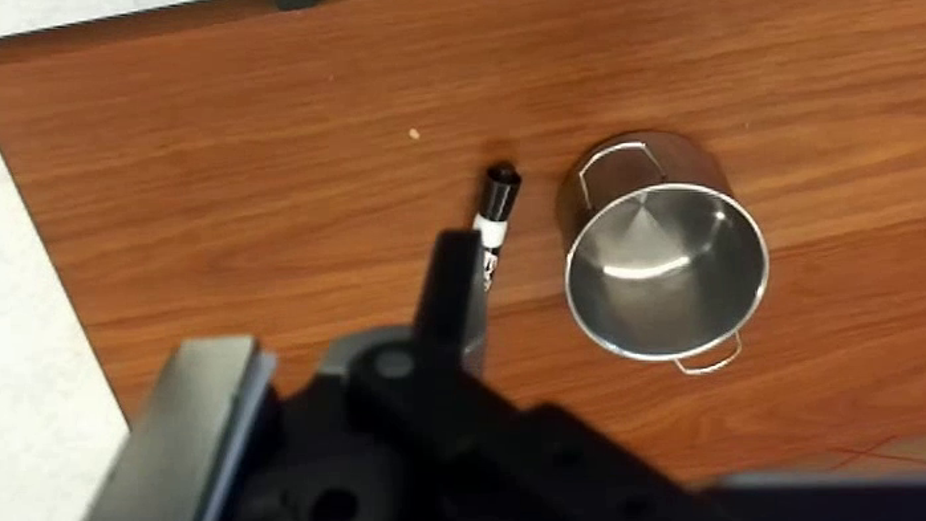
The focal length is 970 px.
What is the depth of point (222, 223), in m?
0.481
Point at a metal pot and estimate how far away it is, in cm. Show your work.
Location: (657, 230)
Edge pixels: (653, 132), (675, 364)
Apparent span = √((675 − 653)² + (364 − 132)²) = 233 px
Actual span ≈ 11.1 cm
Depth = focal length × actual span ÷ apparent span = 970 × 11.1 ÷ 233 = 46.2 cm
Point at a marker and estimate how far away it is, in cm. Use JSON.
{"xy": [498, 194], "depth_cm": 47.4}
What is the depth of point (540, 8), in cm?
45.4
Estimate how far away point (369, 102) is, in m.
0.462
